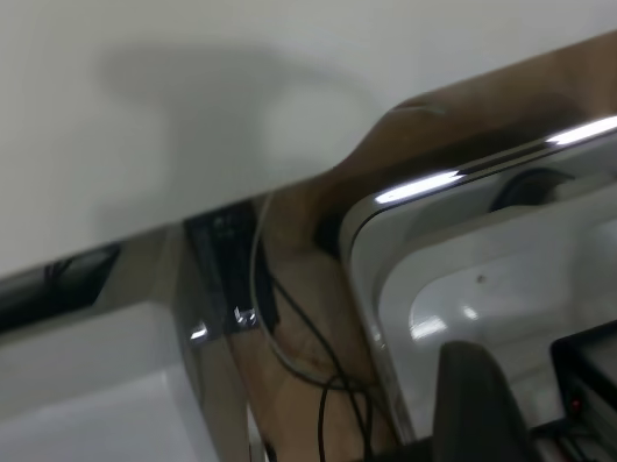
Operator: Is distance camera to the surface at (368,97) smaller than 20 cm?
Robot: no
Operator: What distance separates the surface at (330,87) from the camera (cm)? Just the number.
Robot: 39.4
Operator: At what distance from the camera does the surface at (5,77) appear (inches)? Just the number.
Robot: 14.6
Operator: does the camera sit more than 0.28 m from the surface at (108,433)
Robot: yes
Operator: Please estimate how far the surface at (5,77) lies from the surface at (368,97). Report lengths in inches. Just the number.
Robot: 7.6
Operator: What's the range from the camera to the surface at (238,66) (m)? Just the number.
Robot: 0.385
